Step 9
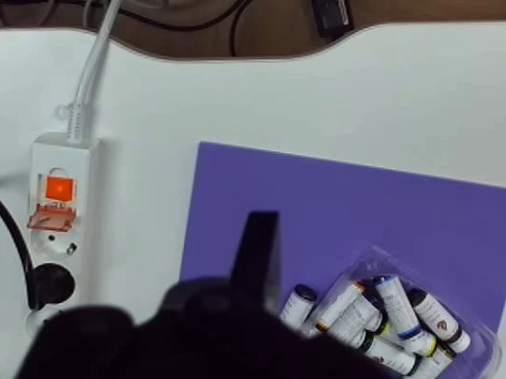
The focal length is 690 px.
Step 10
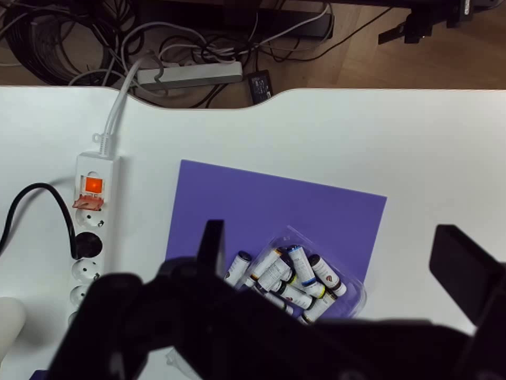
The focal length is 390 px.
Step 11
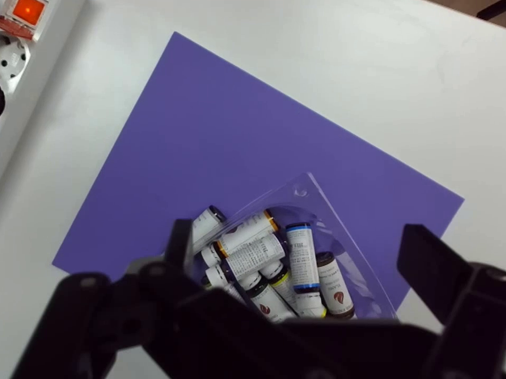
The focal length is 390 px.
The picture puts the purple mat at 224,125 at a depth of 37.1cm.
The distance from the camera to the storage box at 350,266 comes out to 38.1cm.
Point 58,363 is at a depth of 7.7cm.
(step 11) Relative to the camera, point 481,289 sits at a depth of 11.0cm.
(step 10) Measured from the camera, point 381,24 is 126.6cm away.
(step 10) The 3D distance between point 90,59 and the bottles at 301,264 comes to 97.3cm.
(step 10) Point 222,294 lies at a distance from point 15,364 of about 69.6cm.
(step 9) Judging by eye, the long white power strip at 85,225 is 62.2cm from the camera.
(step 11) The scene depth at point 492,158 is 39.5cm.
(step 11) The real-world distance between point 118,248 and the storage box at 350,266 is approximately 22.8cm.
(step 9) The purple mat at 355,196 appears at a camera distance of 64.7cm.
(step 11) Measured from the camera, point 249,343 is 8.0cm away.
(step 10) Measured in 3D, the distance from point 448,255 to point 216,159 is 45.1cm.
